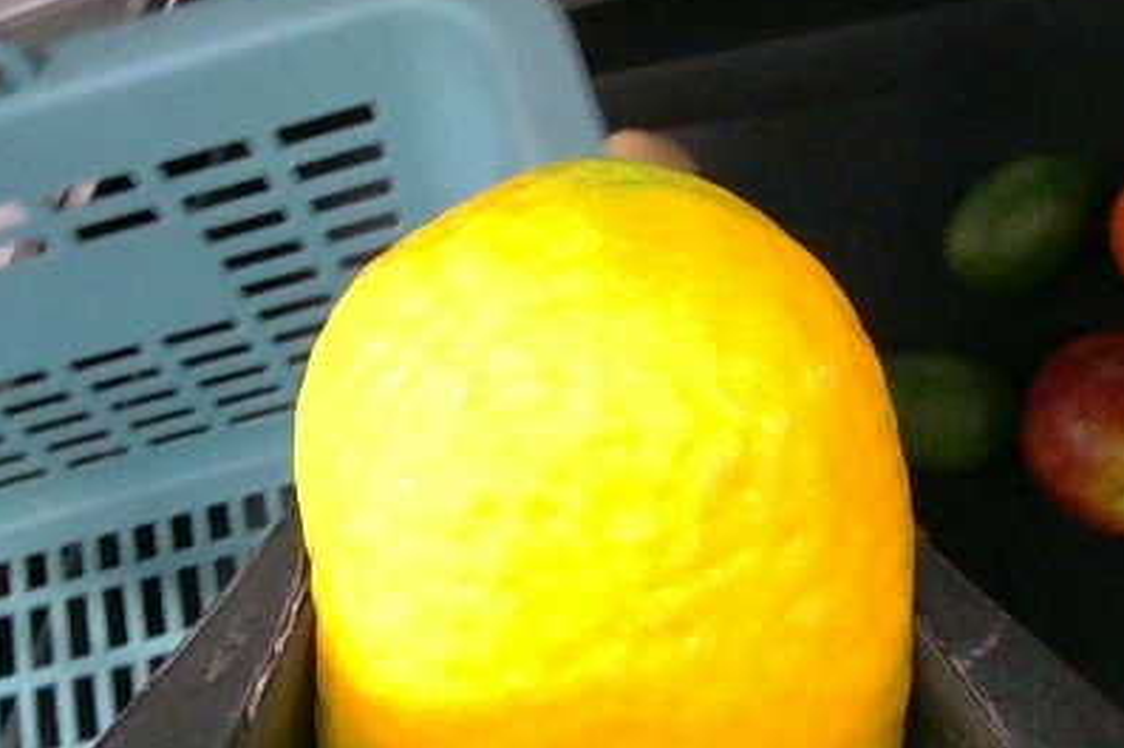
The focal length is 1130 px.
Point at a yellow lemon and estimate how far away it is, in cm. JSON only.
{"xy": [598, 471], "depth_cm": 7.2}
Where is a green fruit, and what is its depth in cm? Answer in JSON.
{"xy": [1020, 225], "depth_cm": 56.0}
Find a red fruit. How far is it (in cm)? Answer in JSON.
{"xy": [1122, 429], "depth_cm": 47.0}
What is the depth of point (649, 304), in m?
0.076
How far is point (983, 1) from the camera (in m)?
0.698
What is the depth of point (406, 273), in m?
0.082
